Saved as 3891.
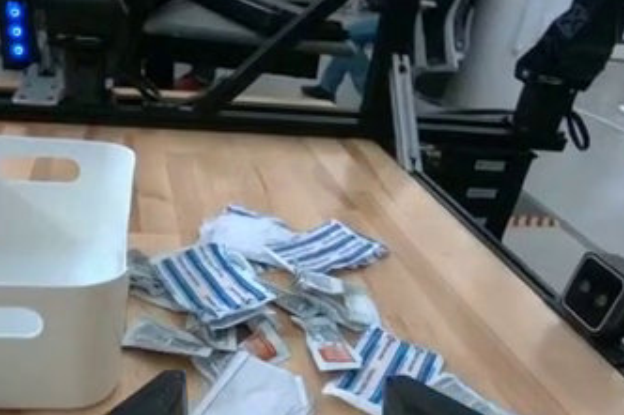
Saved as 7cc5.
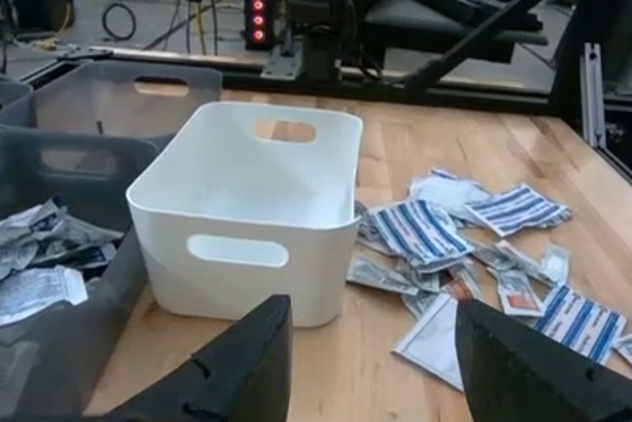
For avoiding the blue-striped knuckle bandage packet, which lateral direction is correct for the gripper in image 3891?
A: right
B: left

A

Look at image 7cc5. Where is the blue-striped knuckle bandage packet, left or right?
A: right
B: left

A

